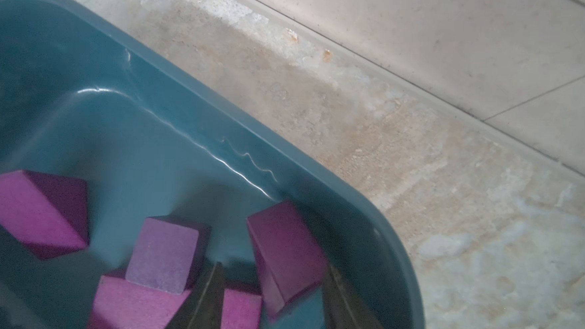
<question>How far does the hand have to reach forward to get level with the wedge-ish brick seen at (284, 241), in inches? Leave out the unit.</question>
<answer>0.9</answer>
